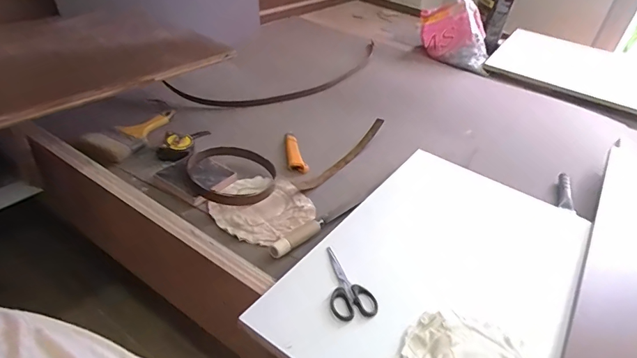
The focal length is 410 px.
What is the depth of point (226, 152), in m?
0.803
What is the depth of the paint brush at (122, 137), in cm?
90.9
